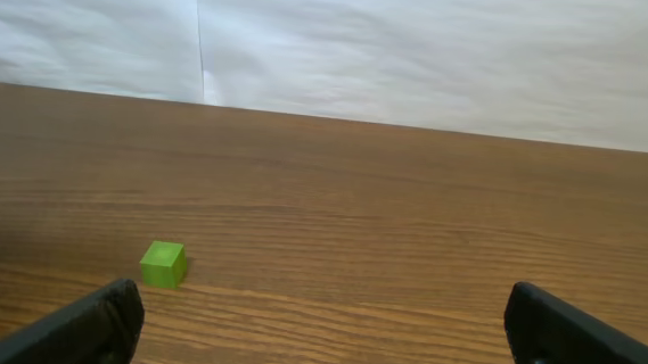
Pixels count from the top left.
**Question:** Depth reading at pixel (171, 274) (meters)? Roughly is fine. Tell me briefly.
**Answer:** The estimated depth of pixel (171, 274) from the camera is 0.29 metres.

**Question:** Distance of pixel (91, 124) from the lens (meters)? Roughly is fine. Tell me briefly.
**Answer:** In this image, the depth of pixel (91, 124) is roughly 0.53 metres.

**Question:** distance pixel (601, 190) and pixel (171, 274)
Answer in meters. Roughly is fine. Tell me briefly.
**Answer:** Taking depth into account, pixel (601, 190) and pixel (171, 274) are 0.54 metres apart.

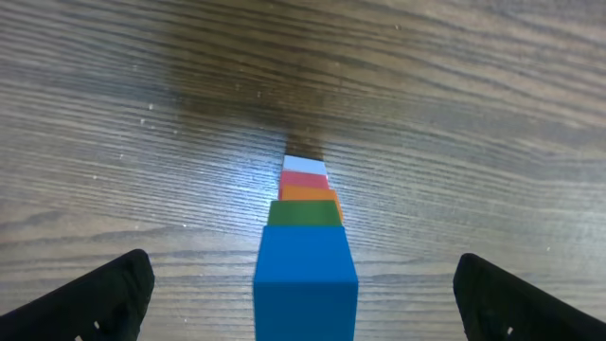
**Question:** Depth reading at pixel (50, 328) (meters)? Roughly is fine. Tell me briefly.
**Answer:** The estimated depth of pixel (50, 328) from the camera is 0.06 metres.

**Question:** Distance of pixel (342, 39) from the lens (meters)? Roughly is fine. Tell me briefly.
**Answer:** In this image, the depth of pixel (342, 39) is roughly 0.18 metres.

**Question:** distance pixel (342, 39) and pixel (293, 200)
Answer in meters. Roughly is fine. Tell me briefly.
**Answer:** Taking depth into account, pixel (342, 39) and pixel (293, 200) are 0.10 metres apart.

